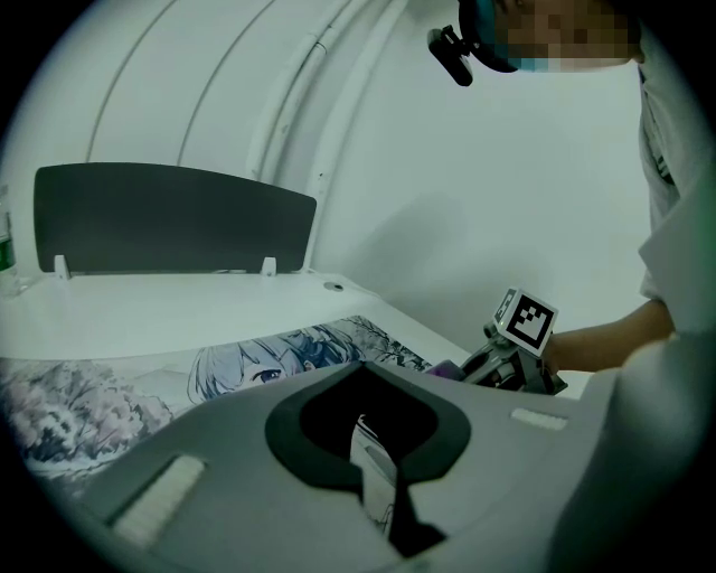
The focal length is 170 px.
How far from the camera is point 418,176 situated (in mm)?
484

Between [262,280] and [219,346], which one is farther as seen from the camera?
[262,280]

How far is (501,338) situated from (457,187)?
44.7 cm

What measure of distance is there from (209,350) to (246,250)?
300 millimetres

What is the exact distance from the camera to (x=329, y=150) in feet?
1.51

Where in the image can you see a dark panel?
(168, 218)

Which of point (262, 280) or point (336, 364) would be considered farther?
point (262, 280)

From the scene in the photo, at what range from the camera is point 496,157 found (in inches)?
13.52

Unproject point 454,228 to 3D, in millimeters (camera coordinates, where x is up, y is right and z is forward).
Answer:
(158, 277, 447)

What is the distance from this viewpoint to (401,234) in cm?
54.2

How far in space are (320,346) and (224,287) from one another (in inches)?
11.02

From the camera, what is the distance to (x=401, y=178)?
1.697ft

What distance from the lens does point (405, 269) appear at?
54.6 cm

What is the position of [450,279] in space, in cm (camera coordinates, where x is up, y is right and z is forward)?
(1.0, 26.7, 46.9)

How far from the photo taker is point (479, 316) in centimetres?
42.8

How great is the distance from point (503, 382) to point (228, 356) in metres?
0.37

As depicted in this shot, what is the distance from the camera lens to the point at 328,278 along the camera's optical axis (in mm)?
617

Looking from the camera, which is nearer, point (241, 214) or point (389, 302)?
point (241, 214)
